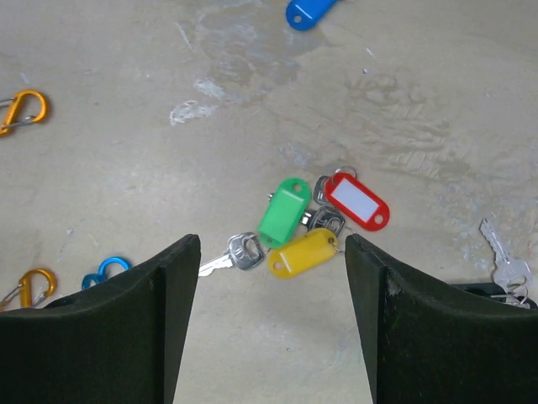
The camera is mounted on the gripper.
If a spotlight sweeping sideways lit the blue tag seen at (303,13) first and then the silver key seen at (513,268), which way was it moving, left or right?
right
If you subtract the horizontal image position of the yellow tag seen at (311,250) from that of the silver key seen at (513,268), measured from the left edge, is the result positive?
yes
